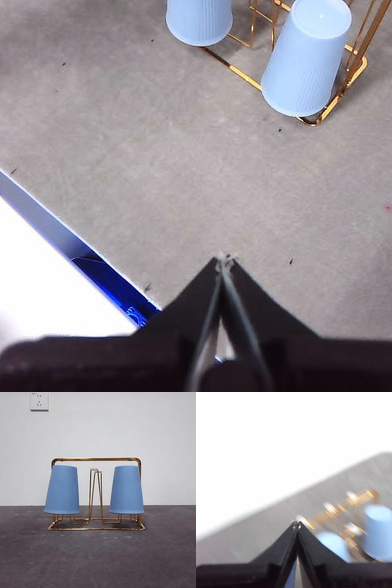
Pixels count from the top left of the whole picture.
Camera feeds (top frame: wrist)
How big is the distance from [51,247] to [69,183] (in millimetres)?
77

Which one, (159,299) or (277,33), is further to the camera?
(277,33)

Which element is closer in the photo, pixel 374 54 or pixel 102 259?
pixel 102 259

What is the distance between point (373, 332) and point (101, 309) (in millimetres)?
290

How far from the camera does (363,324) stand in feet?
1.254

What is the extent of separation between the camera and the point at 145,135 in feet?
1.526

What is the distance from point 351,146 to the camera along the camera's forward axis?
44.1cm

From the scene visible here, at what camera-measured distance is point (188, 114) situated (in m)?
0.470

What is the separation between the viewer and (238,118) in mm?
463

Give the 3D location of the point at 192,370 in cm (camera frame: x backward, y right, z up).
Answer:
(-7.4, -0.1, -3.5)

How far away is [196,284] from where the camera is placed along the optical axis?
0.346ft

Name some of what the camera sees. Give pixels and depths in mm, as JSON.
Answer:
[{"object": "rack", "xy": [358, 57], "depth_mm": 399}]

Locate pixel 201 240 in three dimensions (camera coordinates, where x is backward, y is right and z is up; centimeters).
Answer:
(-42.2, 0.6, -5.1)

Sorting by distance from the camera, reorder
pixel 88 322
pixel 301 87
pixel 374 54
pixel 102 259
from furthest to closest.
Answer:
pixel 374 54 > pixel 102 259 > pixel 88 322 > pixel 301 87

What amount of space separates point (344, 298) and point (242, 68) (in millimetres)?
311

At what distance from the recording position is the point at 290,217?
421 millimetres

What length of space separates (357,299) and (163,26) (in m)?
0.427

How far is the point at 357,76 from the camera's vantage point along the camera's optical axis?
46.7 centimetres
